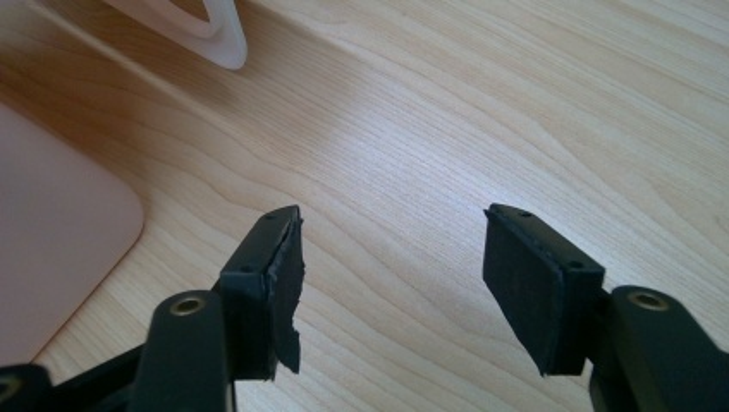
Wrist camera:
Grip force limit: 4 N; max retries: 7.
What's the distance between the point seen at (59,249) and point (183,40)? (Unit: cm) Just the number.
13.7
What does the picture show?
An open black gripper over a light wood-grain surface, with a pale pinkish object and a whitish piece partly in view.
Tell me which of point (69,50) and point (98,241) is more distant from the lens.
point (69,50)
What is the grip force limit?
4 N
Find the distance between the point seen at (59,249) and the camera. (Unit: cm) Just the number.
15.0
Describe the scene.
Two black gripper jaws are held open above a light wood-grain surface, with nothing between them. A pale pinkish, smooth object with a rounded corner is partly in view at the left edge. A whitish piece with an opening in it is cut off by the top edge, and soft light reflects off the surface.
